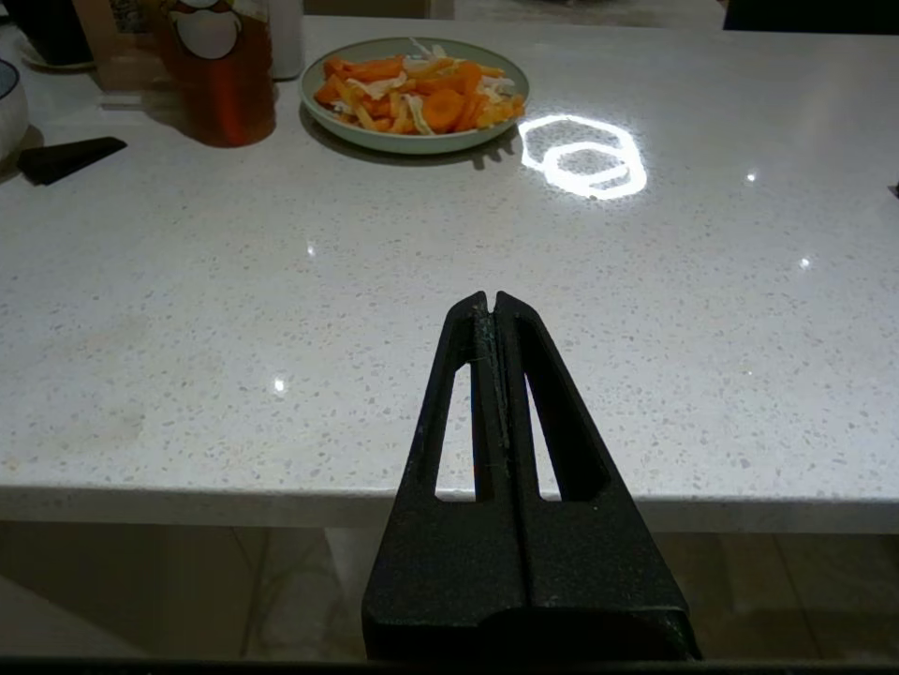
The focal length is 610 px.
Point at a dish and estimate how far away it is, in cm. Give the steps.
Pixel: (377, 50)
Edge pixels: (301, 96), (528, 96)
Size in pixels = 528 − 301 = 227 px
True size ≈ 19.3 cm
Distance = focal length × true size / size in pixels = 610 × 19.3 / 227 = 51.9 cm
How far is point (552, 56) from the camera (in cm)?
64.2
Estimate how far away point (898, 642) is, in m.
1.075
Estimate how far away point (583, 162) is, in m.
0.492
